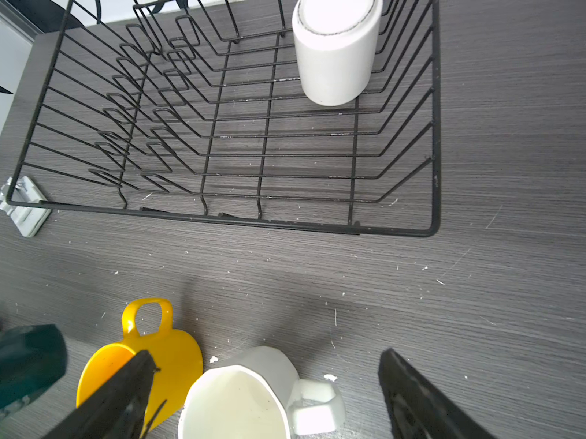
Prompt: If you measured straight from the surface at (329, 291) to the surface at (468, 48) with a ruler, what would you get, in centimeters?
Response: about 31.7 centimeters

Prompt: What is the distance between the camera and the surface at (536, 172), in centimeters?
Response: about 27.5 centimeters

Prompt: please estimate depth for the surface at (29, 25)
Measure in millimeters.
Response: about 524 millimeters

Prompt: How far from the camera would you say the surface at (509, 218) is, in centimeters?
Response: about 26.9 centimeters

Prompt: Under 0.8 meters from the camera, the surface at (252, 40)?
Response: yes

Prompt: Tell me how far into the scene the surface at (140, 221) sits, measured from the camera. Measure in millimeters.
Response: about 350 millimeters

